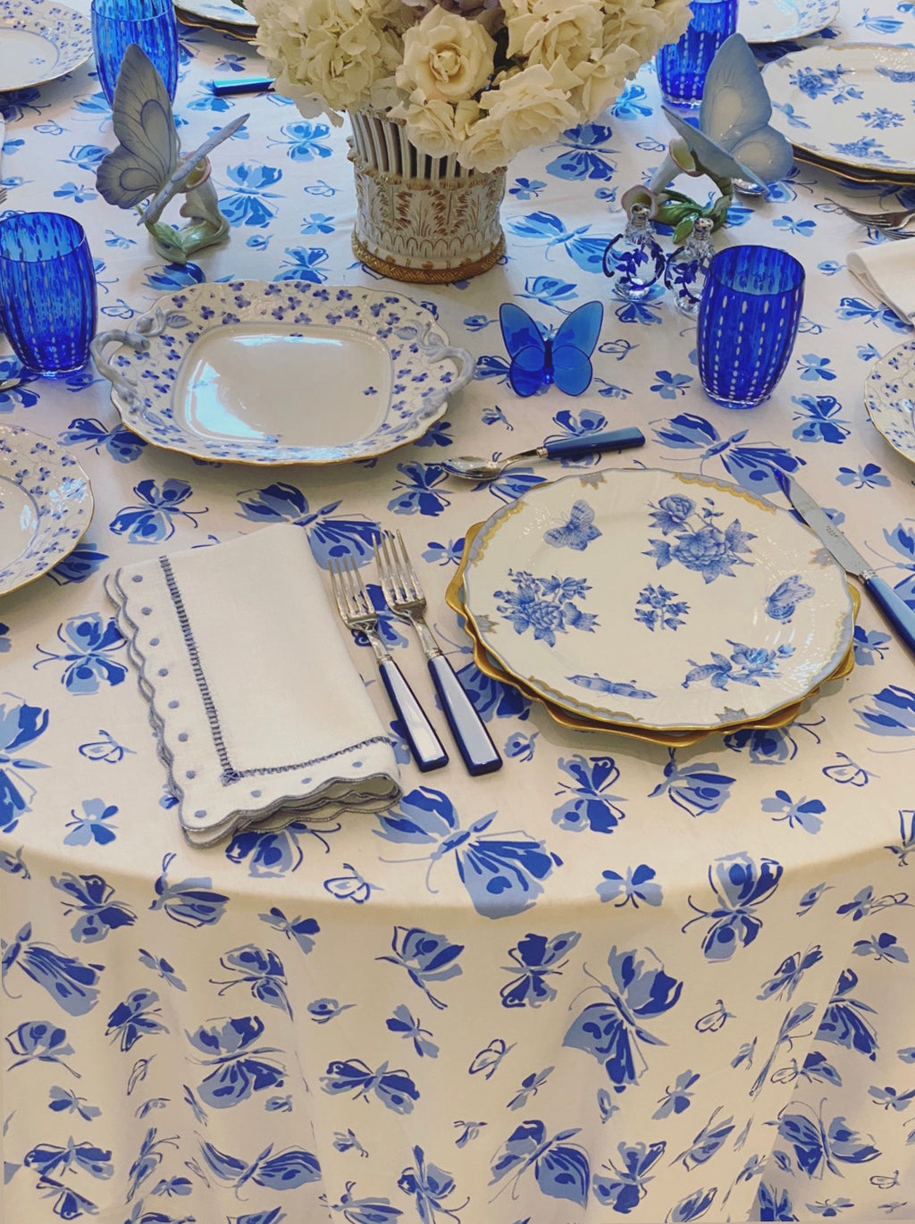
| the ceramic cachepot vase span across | 0.12 m |
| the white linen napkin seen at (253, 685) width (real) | 0.14 m |
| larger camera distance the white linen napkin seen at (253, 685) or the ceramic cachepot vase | the ceramic cachepot vase |
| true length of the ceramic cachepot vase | 0.17 m |
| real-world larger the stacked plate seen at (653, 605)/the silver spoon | the stacked plate |
